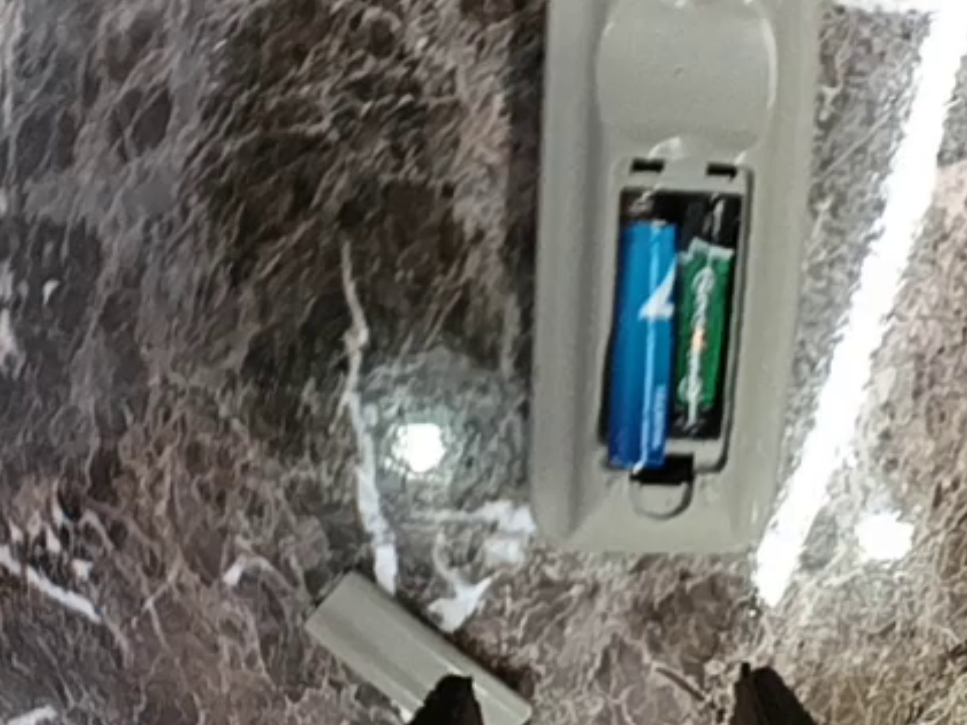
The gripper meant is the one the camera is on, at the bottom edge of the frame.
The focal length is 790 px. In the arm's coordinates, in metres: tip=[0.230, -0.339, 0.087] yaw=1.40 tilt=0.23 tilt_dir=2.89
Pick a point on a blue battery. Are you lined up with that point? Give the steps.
Blue battery: pixel (638, 410)
Spot straight below the gripper: (600, 522)
Error right in the picture ≈ 0.007 m
Error up in the picture ≈ 0.025 m
Picture right, in the arm's axes = (cos(yaw), sin(yaw)) = (cos(1.40), sin(1.40)) = (0.170, 0.985)
Picture up, in the arm's axes = (-sin(yaw), cos(yaw)) = (-0.985, 0.170)
Move = error right × picture right + error up × picture up = 0.007 × (0.170, 0.985) + 0.025 × (-0.985, 0.170) = (-0.023, 0.011) m
Goal = tip + move = (0.230, -0.339) + (-0.023, 0.011) = (0.207, -0.328) m
Distance to move = √((-0.023)² + 0.011²) = 0.025 m
Lined up (within 0.02 m)? 0.025 ≥ 0.02, so no
